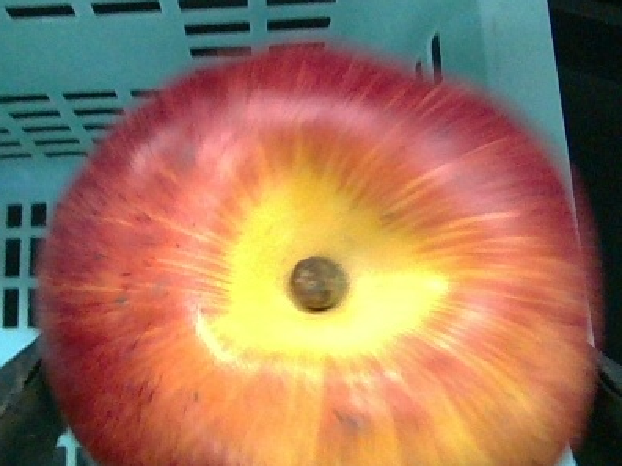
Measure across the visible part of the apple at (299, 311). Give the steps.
True span ≈ 6.9 cm
Endpoints: (40, 316), (589, 306)
Apparent span = √((589 - 40)² + (316 - 306)²) = 549 px
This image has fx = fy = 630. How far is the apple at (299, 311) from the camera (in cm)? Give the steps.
Depth = focal length × true span / apparent span = 630 × 6.9 / 549 = 7.9 cm
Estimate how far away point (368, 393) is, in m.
0.069
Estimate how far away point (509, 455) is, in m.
0.070
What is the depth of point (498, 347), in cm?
7.0
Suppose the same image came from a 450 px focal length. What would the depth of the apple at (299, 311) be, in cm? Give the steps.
Depth = focal length × true span / apparent span = 450 × 6.9 / 549 = 5.7 cm
